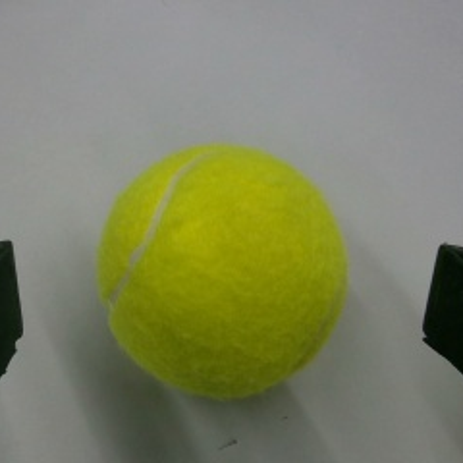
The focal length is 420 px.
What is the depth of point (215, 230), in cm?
8.5
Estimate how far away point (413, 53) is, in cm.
20.4
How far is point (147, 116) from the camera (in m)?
0.180
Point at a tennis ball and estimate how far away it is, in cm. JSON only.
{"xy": [222, 257], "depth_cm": 8.3}
